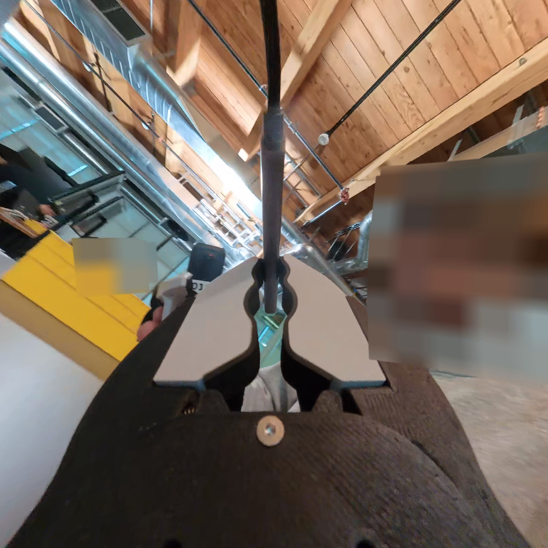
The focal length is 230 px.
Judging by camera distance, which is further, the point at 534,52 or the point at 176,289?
the point at 534,52

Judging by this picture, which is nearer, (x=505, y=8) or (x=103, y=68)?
(x=505, y=8)

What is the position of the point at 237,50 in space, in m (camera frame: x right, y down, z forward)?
(-0.405, -2.485, 2.562)

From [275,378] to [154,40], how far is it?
452.8cm

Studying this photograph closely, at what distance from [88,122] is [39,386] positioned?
652.4cm

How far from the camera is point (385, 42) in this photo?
185.4 centimetres

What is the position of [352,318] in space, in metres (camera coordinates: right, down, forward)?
(0.028, 0.016, 0.083)

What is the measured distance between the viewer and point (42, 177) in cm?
475.4

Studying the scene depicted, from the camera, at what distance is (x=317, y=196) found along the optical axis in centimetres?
344.0

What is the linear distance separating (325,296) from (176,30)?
361.8 centimetres

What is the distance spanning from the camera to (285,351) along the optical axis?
0.073 meters

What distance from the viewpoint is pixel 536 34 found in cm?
146.7

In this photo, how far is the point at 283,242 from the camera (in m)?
3.691

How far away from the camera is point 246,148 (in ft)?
9.931

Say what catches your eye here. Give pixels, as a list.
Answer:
- black cable [271,44]

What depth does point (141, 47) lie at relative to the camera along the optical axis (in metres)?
2.405

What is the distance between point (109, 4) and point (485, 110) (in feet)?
11.433

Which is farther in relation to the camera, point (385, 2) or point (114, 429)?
point (385, 2)
